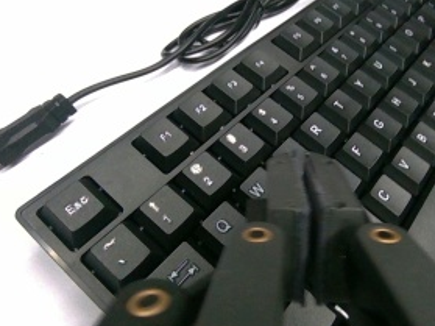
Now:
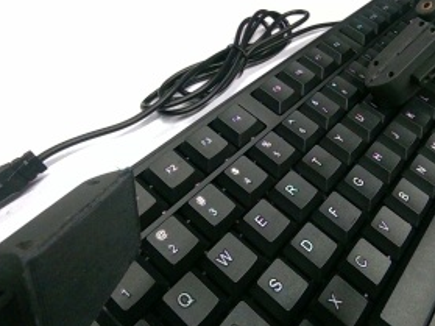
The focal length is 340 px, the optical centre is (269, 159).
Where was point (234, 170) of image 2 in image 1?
[261, 111]
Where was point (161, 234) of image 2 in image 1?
[196, 168]
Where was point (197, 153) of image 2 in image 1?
[224, 95]
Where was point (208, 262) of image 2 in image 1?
[241, 193]
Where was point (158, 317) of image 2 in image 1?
[197, 241]
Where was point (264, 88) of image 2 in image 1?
[285, 35]
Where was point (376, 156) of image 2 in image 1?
[395, 101]
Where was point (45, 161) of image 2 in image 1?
[75, 104]
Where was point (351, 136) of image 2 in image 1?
[371, 82]
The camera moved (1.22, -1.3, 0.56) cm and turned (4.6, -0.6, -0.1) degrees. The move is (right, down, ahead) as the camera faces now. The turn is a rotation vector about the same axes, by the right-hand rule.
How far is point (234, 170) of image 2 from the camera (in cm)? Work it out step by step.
Same point in image 1: (261, 111)
Lens distortion: small
With the camera's turn undone = (261, 111) rotated by (-4.6, 0.6, 0.1) degrees = (265, 139)
Parallax in x = 265 - 234 = 31 px
Pixels from centre = 265 - 269 = -4 px
Depth = (focal length * move right - pixels from centre * move ahead) / parallax = (340 * 1.22 - (-4) * 0.56) / 31 = (414.8 - (-2.24)) / 31 = 417.04 / 31 = 13.5 cm
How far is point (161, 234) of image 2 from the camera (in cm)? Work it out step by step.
Same point in image 1: (196, 168)
Lens distortion: small
With the camera's turn undone = (196, 168) rotated by (-4.6, 0.6, 0.1) degrees = (199, 195)
Parallax in y = 195 - 234 = -39 px
Pixels from centre = 195 - 159 = 36 px
Depth = (focal length * move down - pixels from centre * move ahead) / parallax = (340 * (-1.3) - 36 * 0.56) / (-39) = (-442 - 20.16) / (-39) = -462.16 / (-39) = 11.9 cm
